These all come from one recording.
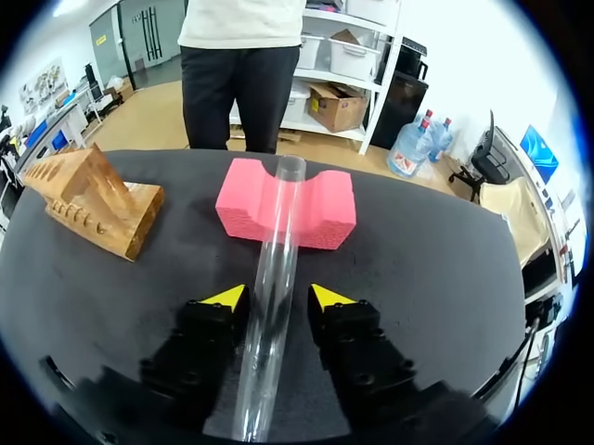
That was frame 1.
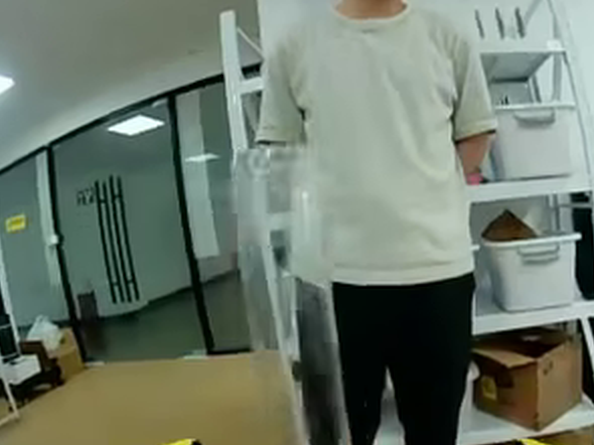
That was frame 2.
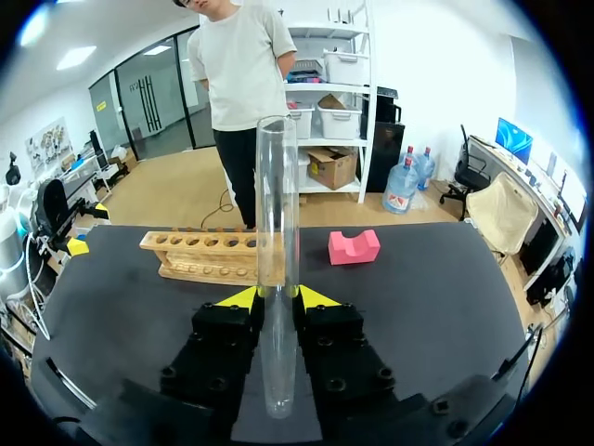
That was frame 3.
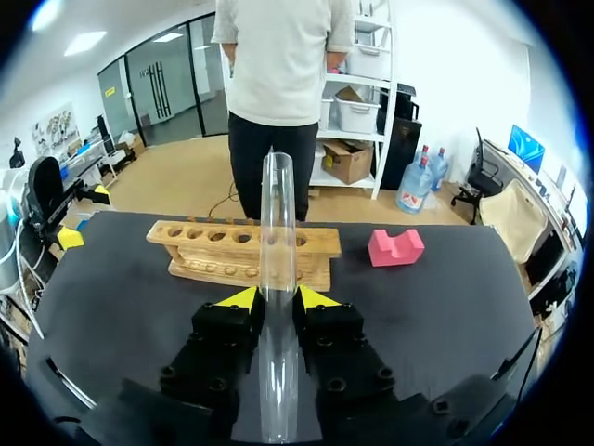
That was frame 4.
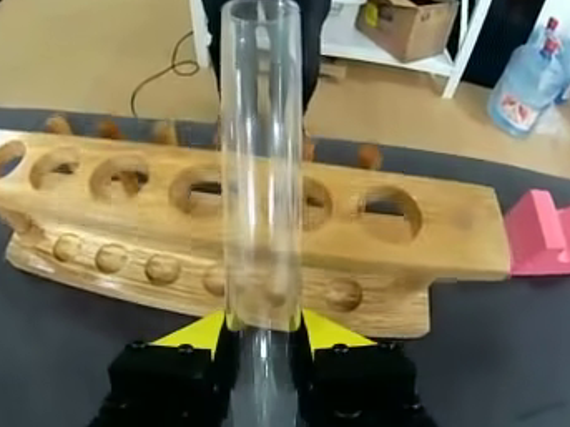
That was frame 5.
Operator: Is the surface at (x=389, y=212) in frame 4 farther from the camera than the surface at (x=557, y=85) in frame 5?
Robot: yes
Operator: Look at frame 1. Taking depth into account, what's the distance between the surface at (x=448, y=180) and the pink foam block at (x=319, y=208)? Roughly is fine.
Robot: approximately 1964 millimetres
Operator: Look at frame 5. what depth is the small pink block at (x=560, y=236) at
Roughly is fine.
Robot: approximately 161 millimetres
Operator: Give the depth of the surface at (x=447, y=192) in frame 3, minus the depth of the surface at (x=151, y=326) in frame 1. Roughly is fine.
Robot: 1532 millimetres
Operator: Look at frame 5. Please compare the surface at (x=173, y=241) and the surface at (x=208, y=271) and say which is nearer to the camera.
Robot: the surface at (x=173, y=241)
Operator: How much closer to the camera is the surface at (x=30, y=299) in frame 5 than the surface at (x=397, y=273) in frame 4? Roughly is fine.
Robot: 91 millimetres
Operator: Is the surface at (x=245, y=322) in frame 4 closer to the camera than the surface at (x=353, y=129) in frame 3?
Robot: yes
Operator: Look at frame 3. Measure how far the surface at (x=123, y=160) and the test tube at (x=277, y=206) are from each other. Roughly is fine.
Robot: approximately 4079 millimetres
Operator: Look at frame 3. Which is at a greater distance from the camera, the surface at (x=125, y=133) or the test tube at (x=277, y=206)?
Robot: the surface at (x=125, y=133)
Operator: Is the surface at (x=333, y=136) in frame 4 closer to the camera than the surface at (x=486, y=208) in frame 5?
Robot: no
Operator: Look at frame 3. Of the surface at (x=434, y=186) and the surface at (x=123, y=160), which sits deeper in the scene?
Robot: the surface at (x=123, y=160)
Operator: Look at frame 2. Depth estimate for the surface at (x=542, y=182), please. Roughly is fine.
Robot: approximately 1125 millimetres
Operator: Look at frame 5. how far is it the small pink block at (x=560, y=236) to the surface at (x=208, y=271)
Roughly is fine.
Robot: approximately 201 millimetres
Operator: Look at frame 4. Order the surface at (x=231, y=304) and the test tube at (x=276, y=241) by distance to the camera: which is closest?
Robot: the surface at (x=231, y=304)
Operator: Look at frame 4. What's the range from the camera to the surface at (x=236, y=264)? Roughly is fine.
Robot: approximately 260 millimetres
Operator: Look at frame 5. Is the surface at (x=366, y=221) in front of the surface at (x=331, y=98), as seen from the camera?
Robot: yes
